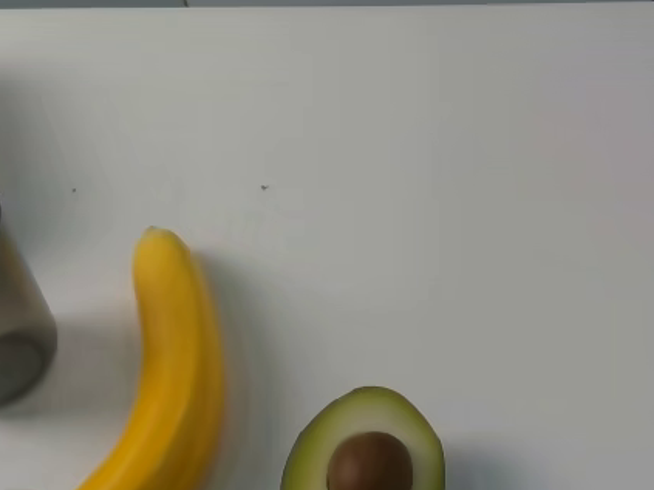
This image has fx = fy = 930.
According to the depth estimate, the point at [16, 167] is 57.9 centimetres from the camera.
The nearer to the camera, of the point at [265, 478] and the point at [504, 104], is the point at [265, 478].
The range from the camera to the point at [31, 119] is 61.0 centimetres.
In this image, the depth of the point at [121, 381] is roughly 46.1 centimetres.
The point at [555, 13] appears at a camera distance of 64.5 centimetres.
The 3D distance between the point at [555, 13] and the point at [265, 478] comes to 39.6 centimetres.
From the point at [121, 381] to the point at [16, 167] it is 18.5 centimetres.
